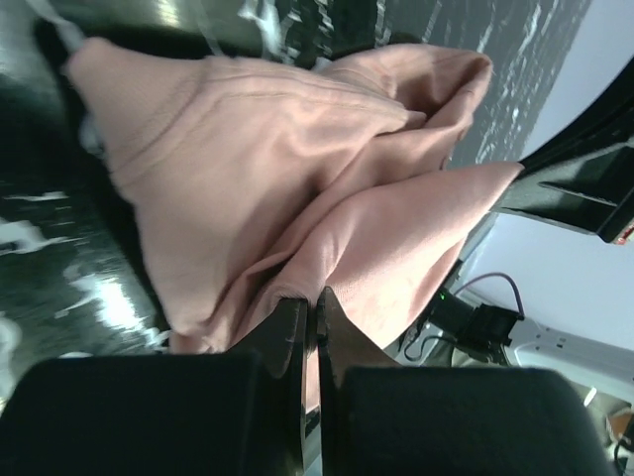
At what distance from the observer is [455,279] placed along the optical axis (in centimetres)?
73.8

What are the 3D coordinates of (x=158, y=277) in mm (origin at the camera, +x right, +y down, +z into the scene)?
(-55, 12, 134)

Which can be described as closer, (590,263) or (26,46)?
(26,46)

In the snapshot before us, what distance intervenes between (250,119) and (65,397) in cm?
10.1

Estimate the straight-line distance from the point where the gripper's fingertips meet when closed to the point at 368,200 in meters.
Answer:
0.049

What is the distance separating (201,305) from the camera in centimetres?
14.7

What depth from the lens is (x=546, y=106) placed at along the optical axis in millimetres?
634

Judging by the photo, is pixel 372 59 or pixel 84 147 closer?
pixel 84 147

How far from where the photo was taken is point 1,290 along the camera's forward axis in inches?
4.03

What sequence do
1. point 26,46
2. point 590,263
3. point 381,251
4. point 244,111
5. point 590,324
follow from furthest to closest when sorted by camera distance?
point 590,324
point 590,263
point 381,251
point 244,111
point 26,46

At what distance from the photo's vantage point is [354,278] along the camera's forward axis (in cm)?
15.6

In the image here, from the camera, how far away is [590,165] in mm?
229

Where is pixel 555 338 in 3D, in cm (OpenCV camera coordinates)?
(33.3, 13.6, 53.8)

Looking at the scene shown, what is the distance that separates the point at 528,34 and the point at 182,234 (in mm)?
393

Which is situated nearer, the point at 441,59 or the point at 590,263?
the point at 441,59

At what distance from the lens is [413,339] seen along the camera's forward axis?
2.208 ft

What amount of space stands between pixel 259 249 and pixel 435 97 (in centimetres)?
13.1

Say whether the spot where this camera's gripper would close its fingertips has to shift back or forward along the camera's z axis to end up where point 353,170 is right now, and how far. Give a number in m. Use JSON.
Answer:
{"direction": "forward", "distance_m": 0.019}

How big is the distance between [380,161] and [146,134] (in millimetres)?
108

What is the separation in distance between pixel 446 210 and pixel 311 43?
0.100 meters

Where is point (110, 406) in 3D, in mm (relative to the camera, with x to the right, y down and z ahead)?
(-17, 13, 31)

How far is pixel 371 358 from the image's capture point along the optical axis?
79 millimetres

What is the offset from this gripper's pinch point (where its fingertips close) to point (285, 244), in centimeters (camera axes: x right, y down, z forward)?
(-1.1, -1.8, 0.1)

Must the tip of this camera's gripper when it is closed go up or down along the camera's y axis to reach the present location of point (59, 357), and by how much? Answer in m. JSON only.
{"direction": "down", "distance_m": 0.019}

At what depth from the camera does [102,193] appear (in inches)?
4.40

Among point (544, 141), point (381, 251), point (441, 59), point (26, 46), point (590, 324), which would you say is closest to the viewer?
point (26, 46)

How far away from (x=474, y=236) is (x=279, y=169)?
656mm
